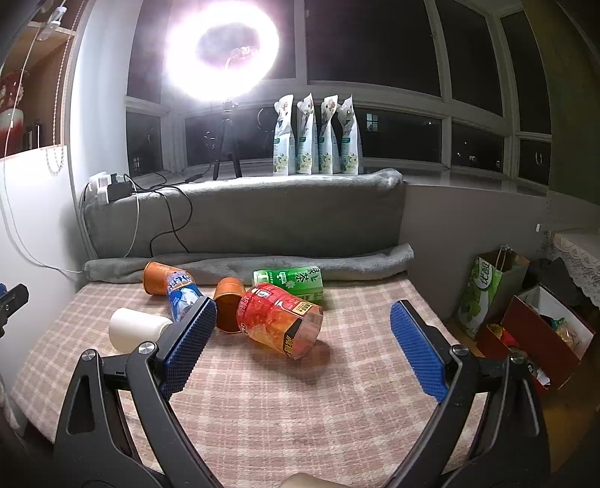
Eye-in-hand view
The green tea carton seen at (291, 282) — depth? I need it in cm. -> I'd say 37.1 cm.
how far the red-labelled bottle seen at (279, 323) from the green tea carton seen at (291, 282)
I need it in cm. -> Best guess: 11.5 cm.
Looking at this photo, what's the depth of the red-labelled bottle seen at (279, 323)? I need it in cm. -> It's roughly 26.0 cm from the lens.
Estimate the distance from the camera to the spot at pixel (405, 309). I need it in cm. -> Around 9.6 cm.
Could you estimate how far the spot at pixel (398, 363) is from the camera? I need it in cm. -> 25.2 cm, roughly.
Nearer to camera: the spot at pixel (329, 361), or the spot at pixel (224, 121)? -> The spot at pixel (329, 361) sits closer.
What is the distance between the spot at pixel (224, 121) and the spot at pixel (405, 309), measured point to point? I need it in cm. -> About 54.8 cm.
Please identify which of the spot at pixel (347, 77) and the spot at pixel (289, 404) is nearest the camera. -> I'd say the spot at pixel (289, 404).
